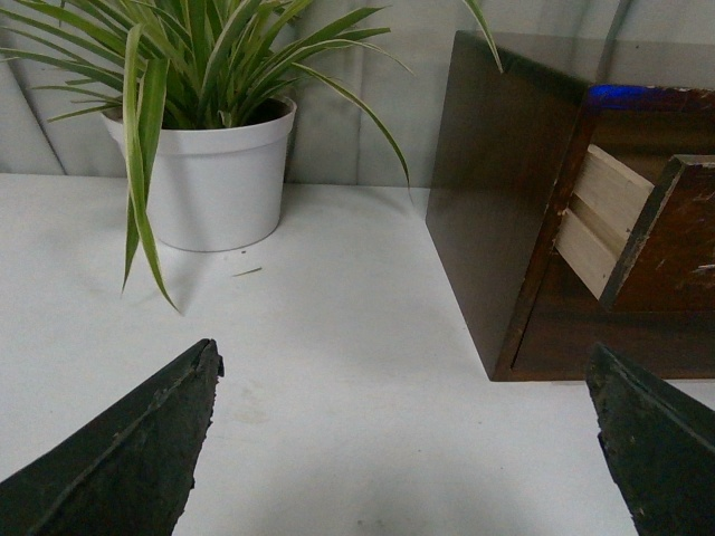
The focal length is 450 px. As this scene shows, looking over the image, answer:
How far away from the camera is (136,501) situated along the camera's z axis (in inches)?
2.75

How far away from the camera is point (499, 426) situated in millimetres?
300

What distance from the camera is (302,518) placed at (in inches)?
9.48

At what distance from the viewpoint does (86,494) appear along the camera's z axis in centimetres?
5.9

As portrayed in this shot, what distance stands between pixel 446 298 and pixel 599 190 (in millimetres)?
208

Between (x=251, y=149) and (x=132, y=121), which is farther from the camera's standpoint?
(x=251, y=149)

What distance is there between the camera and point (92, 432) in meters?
0.068

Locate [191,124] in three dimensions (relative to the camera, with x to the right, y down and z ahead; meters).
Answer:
(-0.158, -0.142, 0.422)

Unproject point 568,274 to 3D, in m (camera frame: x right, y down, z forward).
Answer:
(0.129, 0.000, 0.273)

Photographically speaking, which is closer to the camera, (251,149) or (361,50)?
(251,149)

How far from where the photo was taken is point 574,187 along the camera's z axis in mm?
246

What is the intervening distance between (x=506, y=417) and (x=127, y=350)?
28.3cm

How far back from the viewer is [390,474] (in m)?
0.266

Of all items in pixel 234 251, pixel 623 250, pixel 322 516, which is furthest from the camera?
pixel 234 251

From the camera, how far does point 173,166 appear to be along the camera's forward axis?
386mm

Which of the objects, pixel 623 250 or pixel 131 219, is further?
pixel 131 219

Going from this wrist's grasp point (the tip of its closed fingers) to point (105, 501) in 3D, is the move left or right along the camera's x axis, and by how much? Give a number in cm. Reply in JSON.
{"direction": "left", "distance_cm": 4.6}

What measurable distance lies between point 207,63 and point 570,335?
362 mm

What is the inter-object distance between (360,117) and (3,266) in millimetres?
408

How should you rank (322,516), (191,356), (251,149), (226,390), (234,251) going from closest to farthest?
(191,356) < (322,516) < (226,390) < (251,149) < (234,251)

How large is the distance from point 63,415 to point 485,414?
281 mm

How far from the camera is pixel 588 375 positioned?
0.099 m

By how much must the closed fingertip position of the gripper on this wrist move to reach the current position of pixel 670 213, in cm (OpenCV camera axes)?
(12.1, -4.4, 8.3)

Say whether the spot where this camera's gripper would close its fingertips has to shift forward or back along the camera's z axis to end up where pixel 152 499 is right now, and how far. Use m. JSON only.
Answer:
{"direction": "back", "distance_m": 0.027}

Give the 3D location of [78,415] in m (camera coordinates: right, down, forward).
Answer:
(-0.182, 0.093, 0.288)

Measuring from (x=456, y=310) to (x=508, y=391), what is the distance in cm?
9.7

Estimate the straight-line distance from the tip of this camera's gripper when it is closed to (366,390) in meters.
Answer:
0.227
